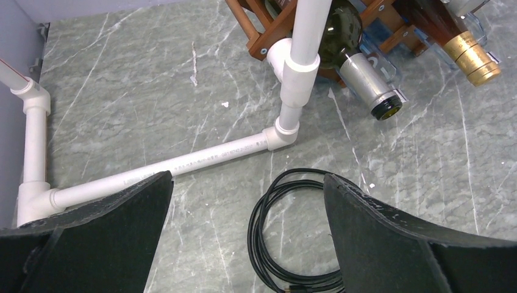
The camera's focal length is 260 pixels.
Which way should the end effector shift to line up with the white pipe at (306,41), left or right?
right
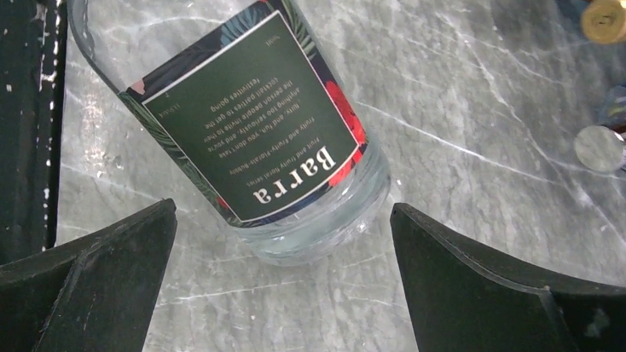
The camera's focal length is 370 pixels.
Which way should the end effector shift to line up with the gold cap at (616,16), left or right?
right
